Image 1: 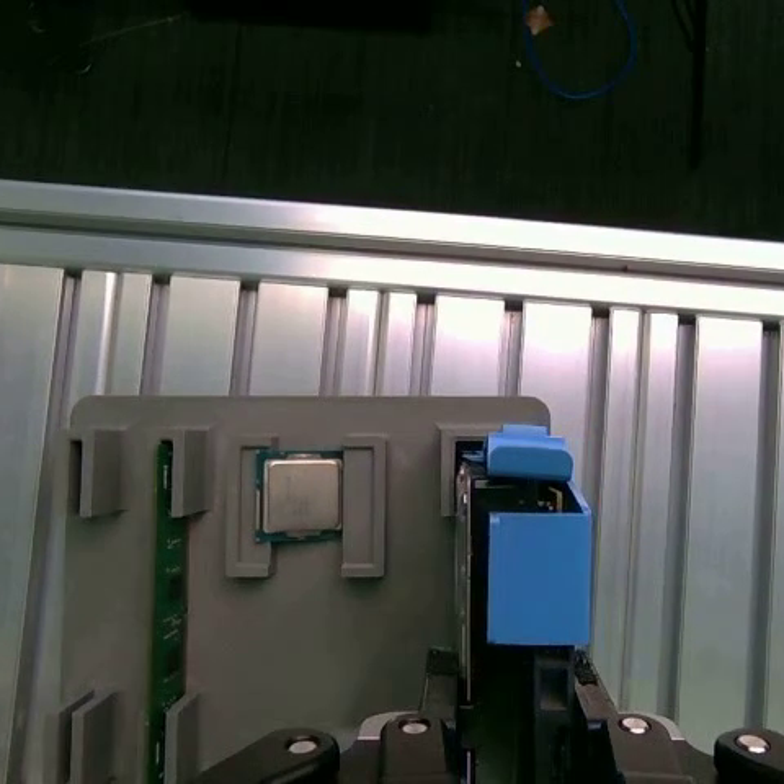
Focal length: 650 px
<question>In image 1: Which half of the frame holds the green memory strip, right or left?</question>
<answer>left</answer>
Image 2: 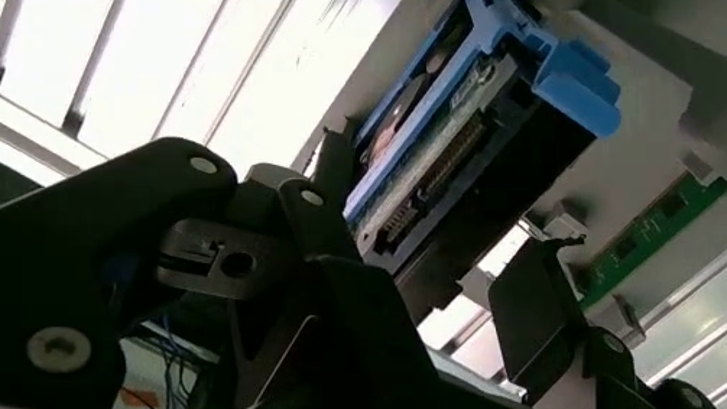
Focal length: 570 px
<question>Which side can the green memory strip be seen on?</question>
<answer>right</answer>
